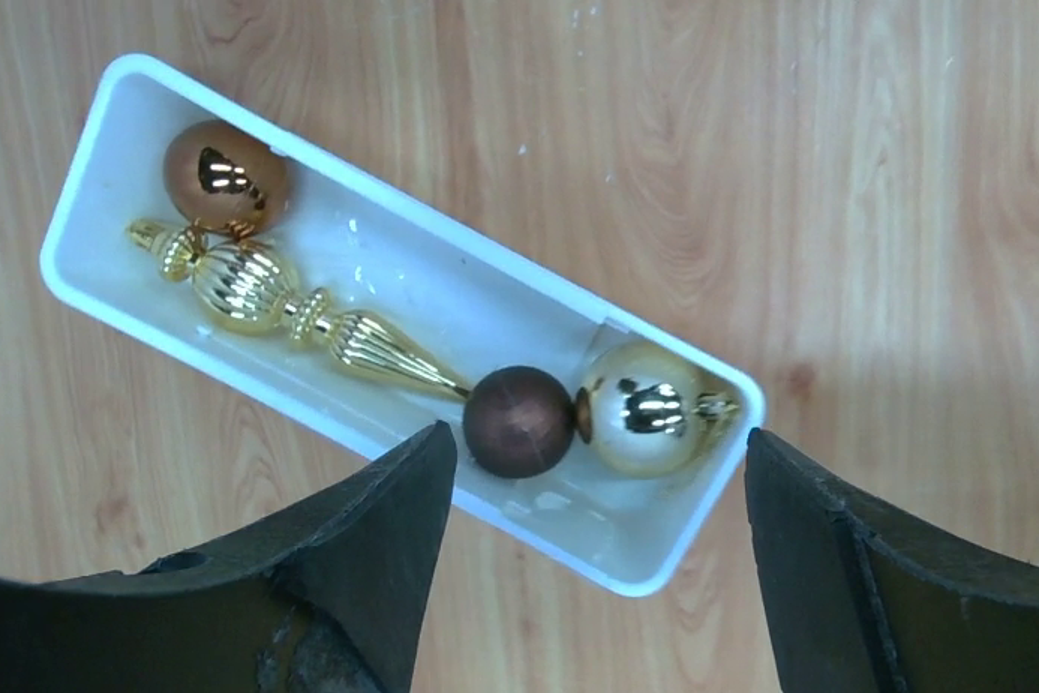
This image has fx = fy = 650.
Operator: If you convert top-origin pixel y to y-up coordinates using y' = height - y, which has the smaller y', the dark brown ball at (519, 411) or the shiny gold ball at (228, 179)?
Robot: the dark brown ball
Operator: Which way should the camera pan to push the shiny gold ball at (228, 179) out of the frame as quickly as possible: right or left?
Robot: right
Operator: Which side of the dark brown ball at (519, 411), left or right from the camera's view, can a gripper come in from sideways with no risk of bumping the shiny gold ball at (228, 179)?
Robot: right
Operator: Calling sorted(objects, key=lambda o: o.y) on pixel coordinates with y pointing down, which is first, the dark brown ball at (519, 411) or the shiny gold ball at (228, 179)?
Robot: the shiny gold ball
